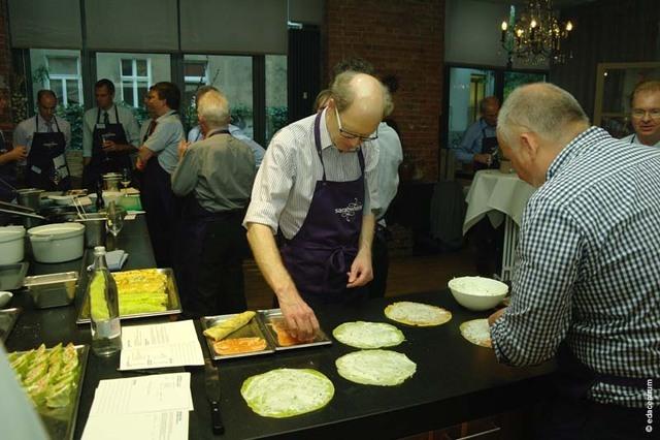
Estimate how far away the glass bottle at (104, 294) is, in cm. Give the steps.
Edge pixels: (97, 246), (108, 356)
Physical size ~ 29.5 cm
Size in pixels = sqrt((108 - 97)**2 + (356 - 246)**2) = 111 px
Focal length ~ 490 px
Distance from the camera = focal length * physical size / size in pixels = 490 * 29.5 / 111 = 130.2 cm
